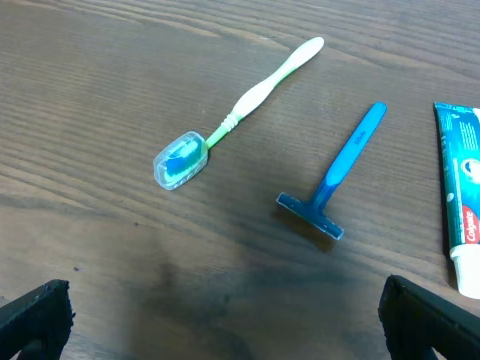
Question: If the camera pans right, does the teal Colgate toothpaste tube leave the frame earlier or later than whatever is at the centre right now?
1) later
2) earlier
Answer: 1

Question: From the camera's perspective, should a hand pushing the teal Colgate toothpaste tube sideways toward the gripper start on its left or right side?
1) left
2) right
Answer: 2

